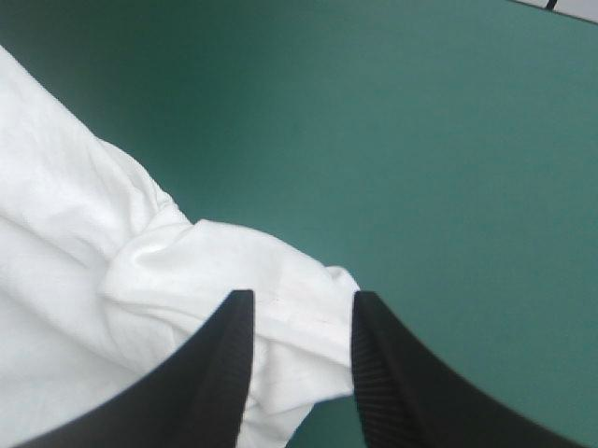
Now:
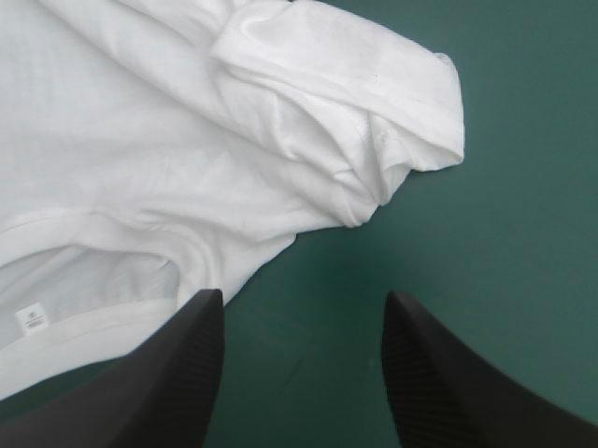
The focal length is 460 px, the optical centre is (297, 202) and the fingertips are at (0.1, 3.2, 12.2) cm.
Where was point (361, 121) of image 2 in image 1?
[262, 350]
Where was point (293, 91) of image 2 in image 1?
[189, 320]
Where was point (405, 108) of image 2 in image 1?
[309, 331]
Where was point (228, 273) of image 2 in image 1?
out of view
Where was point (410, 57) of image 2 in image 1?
[312, 276]
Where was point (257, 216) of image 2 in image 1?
out of view
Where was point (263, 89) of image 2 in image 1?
[156, 320]
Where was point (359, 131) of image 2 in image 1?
[261, 361]
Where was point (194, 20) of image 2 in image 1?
[84, 243]
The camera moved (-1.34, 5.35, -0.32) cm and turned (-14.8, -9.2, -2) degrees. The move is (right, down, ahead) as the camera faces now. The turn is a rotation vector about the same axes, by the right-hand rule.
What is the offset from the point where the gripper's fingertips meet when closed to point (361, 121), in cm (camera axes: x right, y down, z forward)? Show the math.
In image 1: (262, 350)
Lens distortion: small
With the camera's turn undone = (262, 350) rotated by (14.8, 9.2, 2) degrees = (333, 226)
Disparity in y = 226 - 121 = 105 px
Pixels from centre = 226 - 202 = 24 px
Depth = (focal length * move down - pixels from centre * move ahead) / disparity = (460 * 5.35 - 24 * (-0.32)) / 105 = (2461 - (-7.68)) / 105 = 2468.68 / 105 = 23.5 cm
Right of the camera = (x - centre x) * depth / focal length = (361 - 297) * 23.5 / 460 = 3.3 cm
Down from the camera = (y - centre y) * depth / focal length = (121 - 202) * 23.5 / 460 = -4.1 cm
Offset = (right, down, depth) - fingertips = (3.3, -4.1, 23.5) - (0.1, 3.2, 12.2) = (3.2, -7.3, 11.3) cm
If I closed now, would that point be between the fingertips? no
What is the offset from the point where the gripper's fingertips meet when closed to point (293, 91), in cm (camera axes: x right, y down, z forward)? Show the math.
In image 1: (189, 320)
Lens distortion: small
With the camera's turn undone = (189, 320) rotated by (14.8, 9.2, 2) degrees = (265, 195)
Disparity in y = 195 - 91 = 104 px
Pixels from centre = 195 - 202 = -7 px
Depth = (focal length * move down - pixels from centre * move ahead) / disparity = (460 * 5.35 - (-7) * (-0.32)) / 104 = (2461 - 2.24) / 104 = 2458.76 / 104 = 23.6 cm
Right of the camera = (x - centre x) * depth / focal length = (293 - 297) * 23.6 / 460 = -0.2 cm
Down from the camera = (y - centre y) * depth / focal length = (91 - 202) * 23.6 / 460 = -5.7 cm
Offset = (right, down, depth) - fingertips = (-0.2, -5.7, 23.6) - (0.1, 3.2, 12.2) = (-0.3, -8.9, 11.4) cm
If I closed now, would that point be between the fingertips? no
